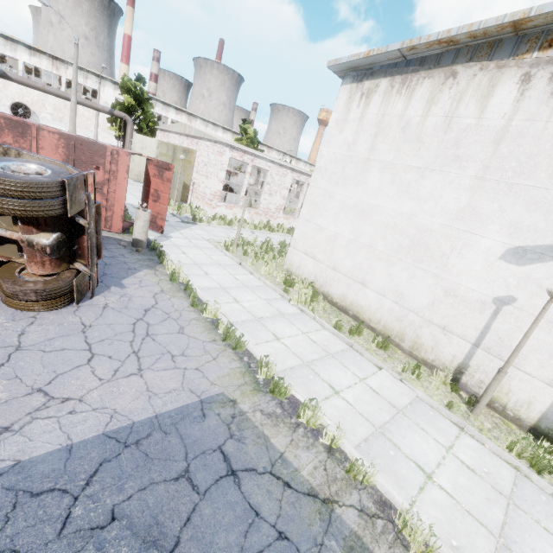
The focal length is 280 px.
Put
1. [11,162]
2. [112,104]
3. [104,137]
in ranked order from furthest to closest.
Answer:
[104,137] > [112,104] > [11,162]

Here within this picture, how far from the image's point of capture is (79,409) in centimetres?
394

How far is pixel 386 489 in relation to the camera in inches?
159

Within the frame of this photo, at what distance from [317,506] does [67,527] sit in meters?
2.82

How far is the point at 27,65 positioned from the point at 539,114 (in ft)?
225

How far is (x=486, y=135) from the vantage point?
7062 mm

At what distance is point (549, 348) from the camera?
20.6 ft

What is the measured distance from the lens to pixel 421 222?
8.22 meters

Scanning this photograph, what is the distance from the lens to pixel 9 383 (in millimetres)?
3986

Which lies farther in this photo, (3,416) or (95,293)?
(95,293)

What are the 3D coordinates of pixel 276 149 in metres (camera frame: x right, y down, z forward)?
(-0.09, -27.94, 60.62)

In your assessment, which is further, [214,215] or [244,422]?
[214,215]

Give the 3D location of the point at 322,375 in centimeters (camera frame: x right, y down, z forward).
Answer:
(106, 226, 633)

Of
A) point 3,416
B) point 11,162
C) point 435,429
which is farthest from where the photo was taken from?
point 435,429

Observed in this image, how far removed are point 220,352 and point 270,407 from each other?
1.65m

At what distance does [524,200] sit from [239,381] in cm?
773

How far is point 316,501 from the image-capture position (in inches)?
146

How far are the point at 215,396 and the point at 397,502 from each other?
3.13 metres

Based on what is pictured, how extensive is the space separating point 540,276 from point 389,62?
25.2 feet

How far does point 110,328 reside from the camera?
5695 mm

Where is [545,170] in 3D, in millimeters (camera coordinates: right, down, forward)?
(6118, -2406, 6285)

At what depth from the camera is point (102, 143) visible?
9.80 m

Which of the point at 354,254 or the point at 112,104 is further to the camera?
the point at 112,104
